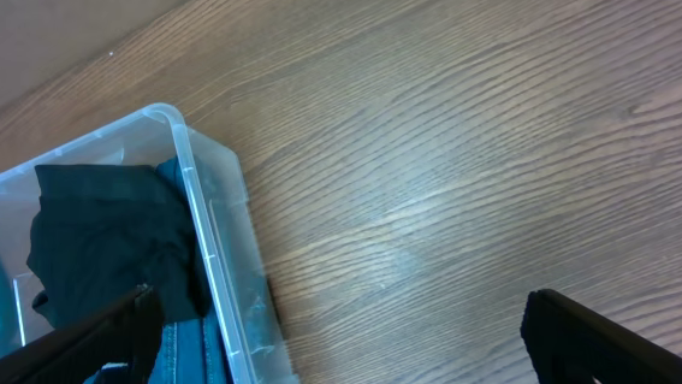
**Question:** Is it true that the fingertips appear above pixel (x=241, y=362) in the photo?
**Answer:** Yes.

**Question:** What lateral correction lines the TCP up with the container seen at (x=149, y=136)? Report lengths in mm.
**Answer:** Approximately 198 millimetres left.

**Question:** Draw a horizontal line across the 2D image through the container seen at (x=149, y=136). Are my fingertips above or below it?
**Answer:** In the 2D image, the fingertips are below the container seen at (x=149, y=136).

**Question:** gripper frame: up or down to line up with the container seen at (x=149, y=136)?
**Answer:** For pointing at the container seen at (x=149, y=136), the required vertical shift in gripper coordinates is down.

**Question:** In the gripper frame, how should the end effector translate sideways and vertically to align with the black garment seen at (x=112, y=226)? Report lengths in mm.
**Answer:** The alignment correction needed for the black garment seen at (x=112, y=226) in the gripper frame is 229 millimetres left and 143 millimetres down.

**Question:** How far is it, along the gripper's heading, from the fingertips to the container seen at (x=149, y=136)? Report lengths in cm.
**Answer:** It's 29.8 centimetres.

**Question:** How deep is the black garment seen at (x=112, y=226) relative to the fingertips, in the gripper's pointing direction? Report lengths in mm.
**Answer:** The black garment seen at (x=112, y=226) is 250 millimetres ahead.

